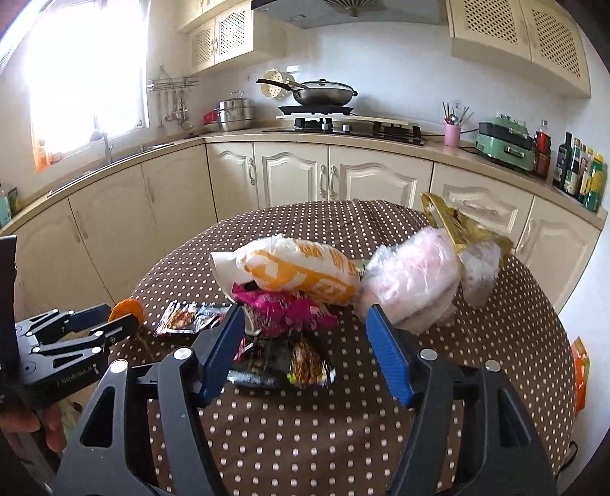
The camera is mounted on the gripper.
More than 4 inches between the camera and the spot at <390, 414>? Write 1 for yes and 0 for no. 1
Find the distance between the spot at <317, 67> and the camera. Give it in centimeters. Looks like 118.8 centimeters.
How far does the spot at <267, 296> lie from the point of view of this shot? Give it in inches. It's about 6.7 inches away.
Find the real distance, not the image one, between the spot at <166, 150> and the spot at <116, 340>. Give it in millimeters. It comes to 1229 millimeters.
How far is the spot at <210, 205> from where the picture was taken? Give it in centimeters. Depth: 142.4 centimeters.
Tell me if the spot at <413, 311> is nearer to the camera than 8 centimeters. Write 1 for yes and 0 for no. 0
